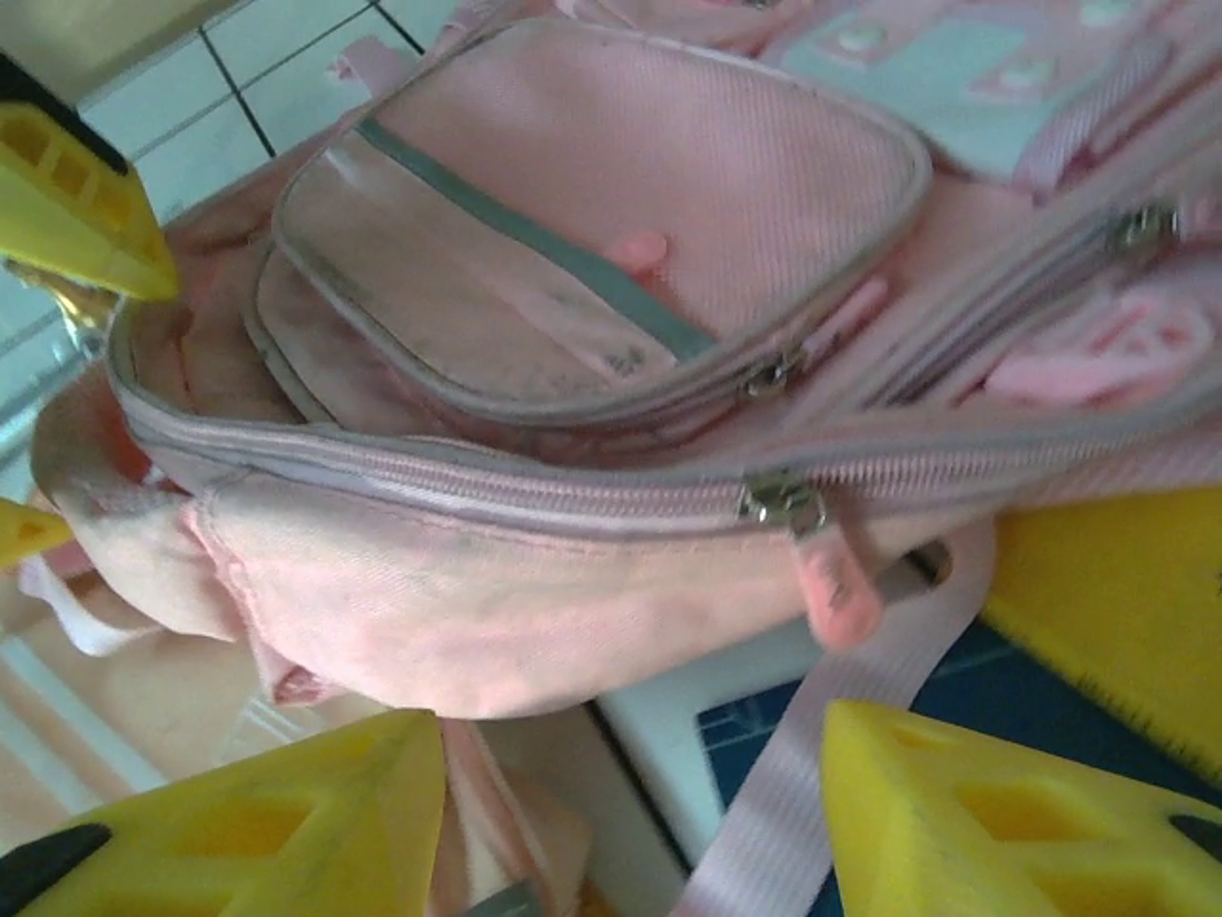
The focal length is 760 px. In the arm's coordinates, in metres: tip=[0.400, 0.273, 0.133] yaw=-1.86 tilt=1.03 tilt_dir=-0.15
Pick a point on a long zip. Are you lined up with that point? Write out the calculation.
Long zip: at (787, 501)
Spot straight below the gripper: (727, 833)
Gap right in the picture: about 0.024 m
Gap up in the picture: about 0.044 m
Picture right, in the arm's axes = (cos(yaw), sin(yaw)) = (cos(-1.86), sin(-1.86)) = (-0.285, -0.958)
Picture up, in the arm's axes = (-sin(yaw), cos(yaw)) = (0.958, -0.285)
Move = gap right * picture right + gap up * picture up = 0.024 * (-0.285, -0.958) + 0.044 * (0.958, -0.285) = (0.035, -0.036) m
Goal = tip + move = (0.400, 0.273) + (0.035, -0.036) = (0.435, 0.237) m
Length of the move = sqrt(0.035^2 + (-0.036)^2) = 0.050 m
Lined up (within 0.02 m)? 0.050 >= 0.02, so no
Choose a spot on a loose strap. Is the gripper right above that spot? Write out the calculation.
Loose strap: at (764, 841)
Spot straight below the gripper: (727, 833)
Gap right in the picture: about 0.008 m
Gap up in the picture: about -0.003 m
Picture right, in the arm's axes = (cos(yaw), sin(yaw)) = (cos(-1.86), sin(-1.86)) = (-0.285, -0.958)
Picture up, in the arm's axes = (-sin(yaw), cos(yaw)) = (0.958, -0.285)
Move = gap right * picture right + gap up * picture up = 0.008 * (-0.285, -0.958) + (-0.003) * (0.958, -0.285) = (-0.005, -0.007) m
Goal = tip + move = (0.400, 0.273) + (-0.005, -0.007) = (0.395, 0.266) m
Length of the move = sqrt((-0.005)^2 + (-0.007)^2) = 0.009 m
Lined up (within 0.02 m)? 0.009 < 0.02, so yes
